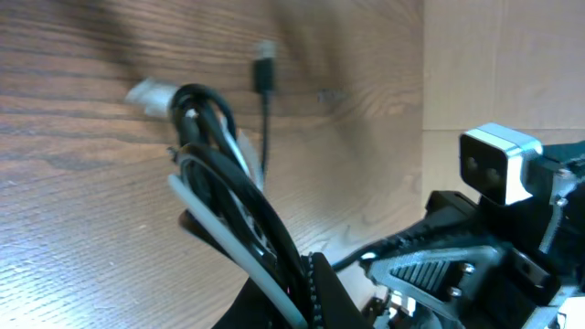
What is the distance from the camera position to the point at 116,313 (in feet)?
0.733

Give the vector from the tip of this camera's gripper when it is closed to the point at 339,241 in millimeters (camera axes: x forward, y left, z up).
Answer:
(405, -76, -96)

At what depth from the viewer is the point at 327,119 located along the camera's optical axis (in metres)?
0.441

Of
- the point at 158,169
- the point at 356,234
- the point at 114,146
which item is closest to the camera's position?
the point at 114,146

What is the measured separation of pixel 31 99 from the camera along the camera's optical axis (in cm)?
17.7

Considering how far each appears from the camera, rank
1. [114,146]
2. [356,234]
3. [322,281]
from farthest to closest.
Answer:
[356,234], [114,146], [322,281]

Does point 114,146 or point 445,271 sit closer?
point 445,271

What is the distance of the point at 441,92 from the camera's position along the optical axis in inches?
31.87

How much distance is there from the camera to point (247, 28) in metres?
0.306

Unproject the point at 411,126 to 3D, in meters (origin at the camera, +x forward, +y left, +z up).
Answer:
(0.770, -0.304, 0.099)

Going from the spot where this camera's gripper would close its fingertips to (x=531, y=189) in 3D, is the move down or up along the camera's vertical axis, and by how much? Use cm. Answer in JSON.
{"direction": "up", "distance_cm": 1.9}

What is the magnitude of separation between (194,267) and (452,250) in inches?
8.56

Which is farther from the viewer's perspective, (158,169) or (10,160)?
(158,169)

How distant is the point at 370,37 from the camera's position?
1.767ft

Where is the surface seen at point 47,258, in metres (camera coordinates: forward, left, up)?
(0.188, 0.158, -0.060)

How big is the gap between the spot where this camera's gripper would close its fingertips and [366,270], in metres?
0.106

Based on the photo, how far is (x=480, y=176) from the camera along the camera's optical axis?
0.195 m

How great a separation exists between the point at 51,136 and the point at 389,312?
641mm

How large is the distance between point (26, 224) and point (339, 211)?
1.299 ft

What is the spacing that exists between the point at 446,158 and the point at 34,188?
878mm

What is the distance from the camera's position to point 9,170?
171 millimetres

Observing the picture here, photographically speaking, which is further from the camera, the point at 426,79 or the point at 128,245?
the point at 426,79

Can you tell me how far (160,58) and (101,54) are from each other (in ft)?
0.142

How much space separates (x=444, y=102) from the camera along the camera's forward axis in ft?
2.652

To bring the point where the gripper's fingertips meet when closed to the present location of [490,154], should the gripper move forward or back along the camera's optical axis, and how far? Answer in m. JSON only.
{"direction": "forward", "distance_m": 0.085}

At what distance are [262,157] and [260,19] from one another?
15.0 cm

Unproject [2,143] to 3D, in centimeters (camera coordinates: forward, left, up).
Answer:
(16.8, 16.7, 1.2)
